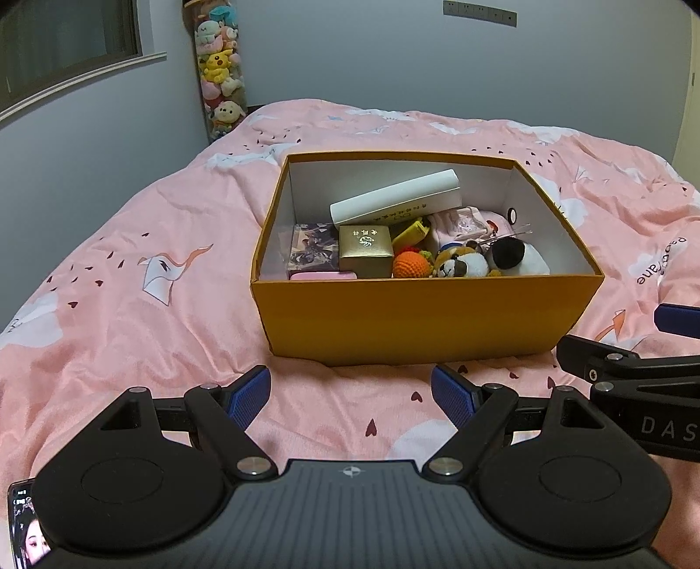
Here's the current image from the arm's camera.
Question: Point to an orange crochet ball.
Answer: column 411, row 266

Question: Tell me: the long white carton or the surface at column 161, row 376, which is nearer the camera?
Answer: the surface at column 161, row 376

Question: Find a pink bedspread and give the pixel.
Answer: column 131, row 285

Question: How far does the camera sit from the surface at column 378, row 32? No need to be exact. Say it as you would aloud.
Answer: one hundred nine centimetres

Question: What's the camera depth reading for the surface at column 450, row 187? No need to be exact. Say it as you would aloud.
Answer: thirty-two centimetres

